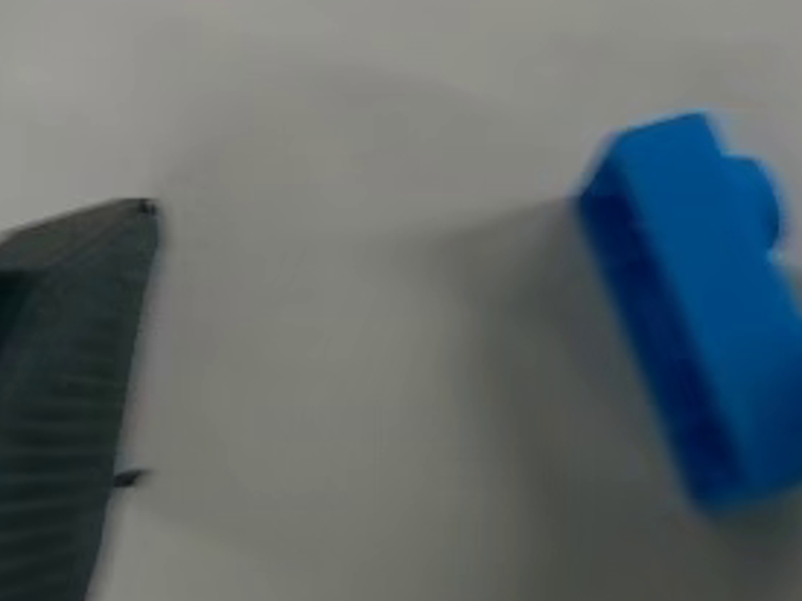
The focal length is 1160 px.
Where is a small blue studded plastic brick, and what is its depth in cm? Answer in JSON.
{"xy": [724, 307], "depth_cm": 9.4}
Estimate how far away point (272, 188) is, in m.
0.109
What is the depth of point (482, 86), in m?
0.114
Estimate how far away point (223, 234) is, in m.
0.107
